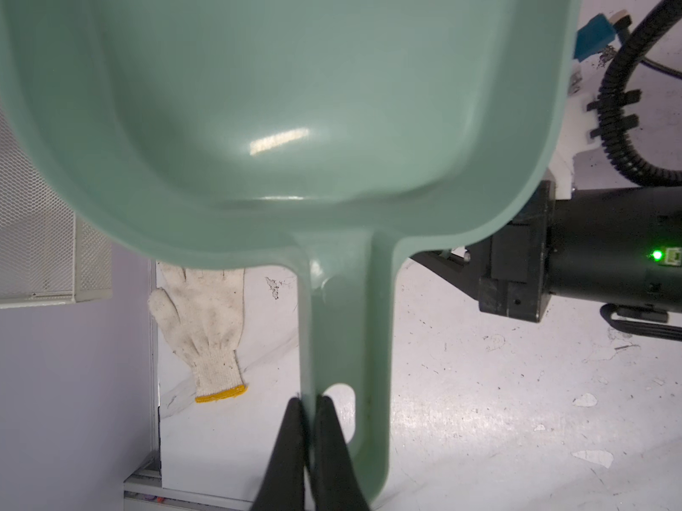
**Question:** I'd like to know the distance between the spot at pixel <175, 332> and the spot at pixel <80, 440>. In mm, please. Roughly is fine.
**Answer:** roughly 155 millimetres

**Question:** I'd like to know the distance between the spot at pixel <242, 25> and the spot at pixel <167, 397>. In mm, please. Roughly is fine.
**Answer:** roughly 429 millimetres

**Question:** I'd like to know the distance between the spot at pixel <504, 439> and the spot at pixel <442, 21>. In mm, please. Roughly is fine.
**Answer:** roughly 336 millimetres

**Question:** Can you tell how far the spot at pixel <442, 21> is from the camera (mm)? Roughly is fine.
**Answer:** It's 97 millimetres away.

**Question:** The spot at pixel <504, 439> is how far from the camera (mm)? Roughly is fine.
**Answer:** Its depth is about 299 millimetres.

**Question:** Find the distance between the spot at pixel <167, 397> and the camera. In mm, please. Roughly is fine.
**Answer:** I'd say 367 millimetres.

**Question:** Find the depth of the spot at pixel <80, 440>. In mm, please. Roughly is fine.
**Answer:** That's 317 millimetres.

